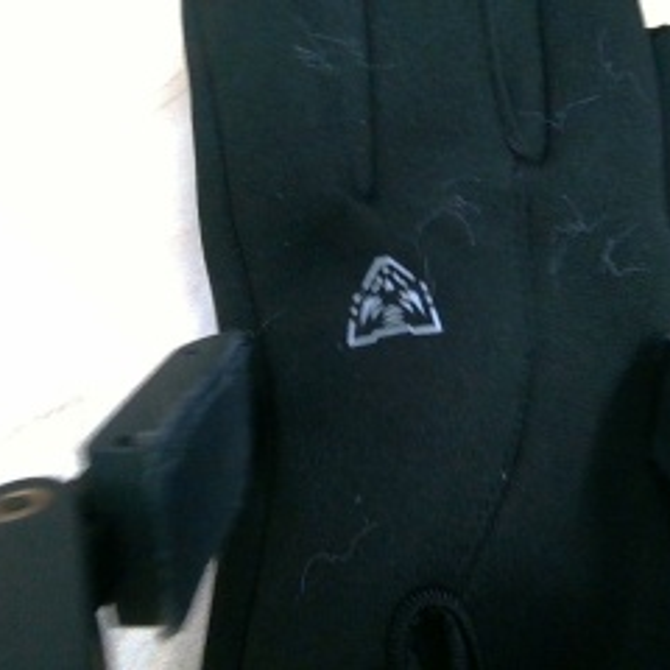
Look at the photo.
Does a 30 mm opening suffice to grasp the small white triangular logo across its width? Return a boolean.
True

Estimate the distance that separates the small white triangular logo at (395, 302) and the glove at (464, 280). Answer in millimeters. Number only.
11

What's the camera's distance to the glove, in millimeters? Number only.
93

